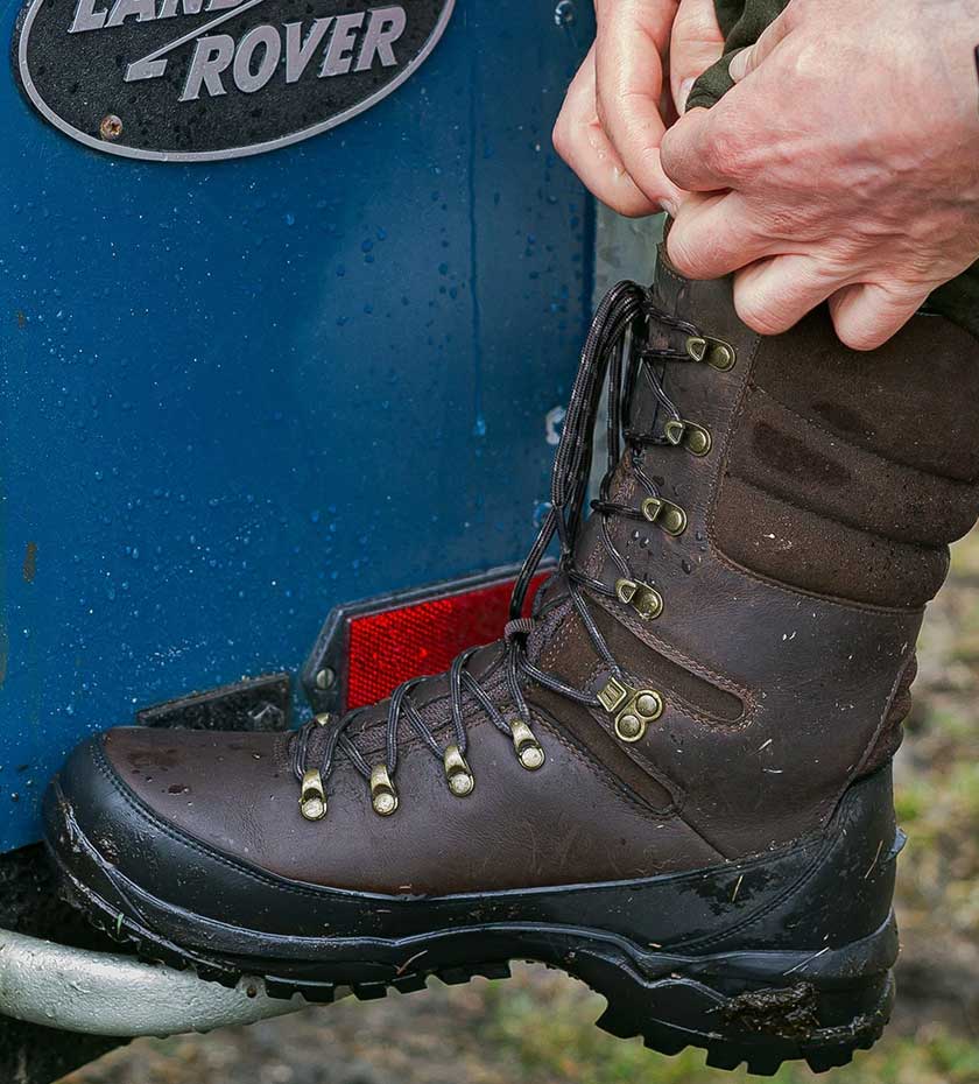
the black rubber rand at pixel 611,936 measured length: 29.2 cm.
